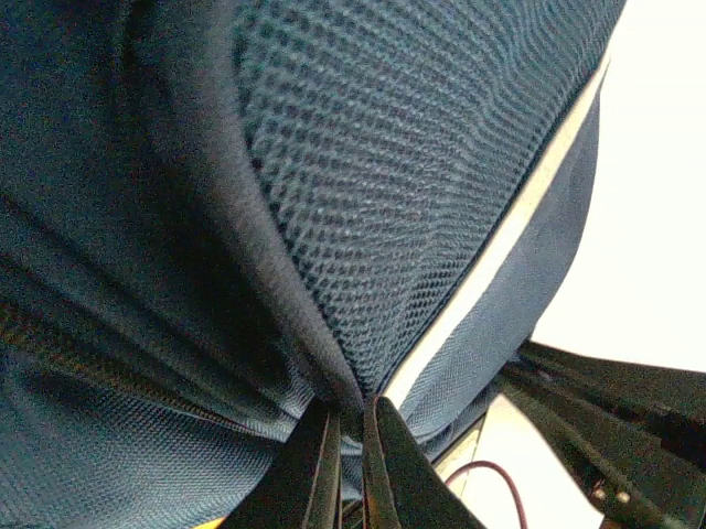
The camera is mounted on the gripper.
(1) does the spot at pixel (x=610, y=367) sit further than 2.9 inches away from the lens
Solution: Yes
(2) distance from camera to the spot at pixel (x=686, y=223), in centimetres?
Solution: Estimated at 47.1 centimetres.
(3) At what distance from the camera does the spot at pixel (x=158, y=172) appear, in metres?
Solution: Roughly 0.072 metres.
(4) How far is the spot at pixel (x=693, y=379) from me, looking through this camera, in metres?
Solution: The depth is 0.146 metres.
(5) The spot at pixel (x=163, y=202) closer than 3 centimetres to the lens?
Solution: No
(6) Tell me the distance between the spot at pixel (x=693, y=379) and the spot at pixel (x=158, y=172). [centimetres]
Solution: About 17.6 centimetres, straight-line.
